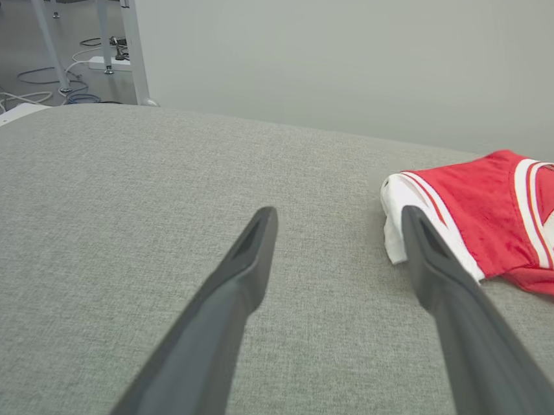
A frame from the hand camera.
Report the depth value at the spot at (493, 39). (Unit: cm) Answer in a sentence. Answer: In this image, the depth of the spot at (493, 39) is roughly 49.8 centimetres.
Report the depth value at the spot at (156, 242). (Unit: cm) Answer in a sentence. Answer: The camera sees the spot at (156, 242) at a depth of 24.5 centimetres.
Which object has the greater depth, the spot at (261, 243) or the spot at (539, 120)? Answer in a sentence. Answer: Of the pair the spot at (261, 243) and the spot at (539, 120), the one farther out is the spot at (539, 120).
